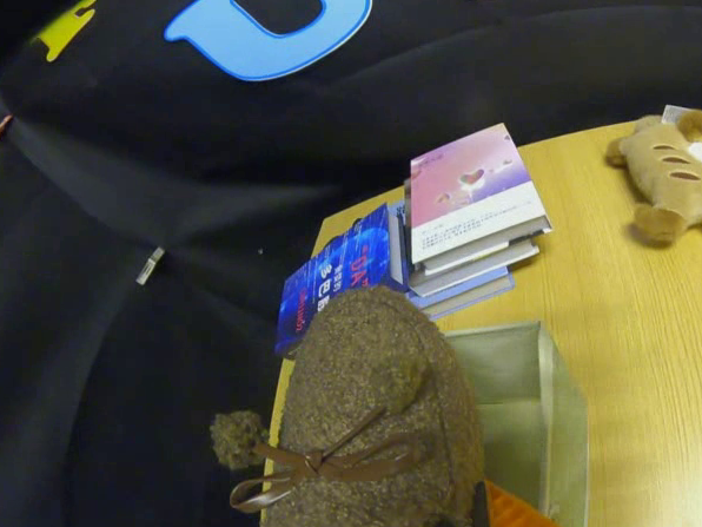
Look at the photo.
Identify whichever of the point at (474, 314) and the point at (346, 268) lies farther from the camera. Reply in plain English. Looking at the point at (474, 314) and the point at (346, 268), the one further back is the point at (346, 268).
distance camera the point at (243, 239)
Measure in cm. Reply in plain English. As far as I can tell, the point at (243, 239) is 100.9 centimeters from the camera.
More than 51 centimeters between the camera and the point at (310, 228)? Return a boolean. true
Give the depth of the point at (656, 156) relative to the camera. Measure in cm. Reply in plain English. The distance between the lens and the point at (656, 156) is 34.2 centimeters.
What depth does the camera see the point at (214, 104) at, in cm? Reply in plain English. The depth of the point at (214, 104) is 67.8 centimeters.
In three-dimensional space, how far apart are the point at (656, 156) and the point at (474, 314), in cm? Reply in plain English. The 3D distance between the point at (656, 156) and the point at (474, 314) comes to 32.8 centimeters.
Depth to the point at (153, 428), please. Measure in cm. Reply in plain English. The z-distance from the camera to the point at (153, 428) is 74.9 centimeters.
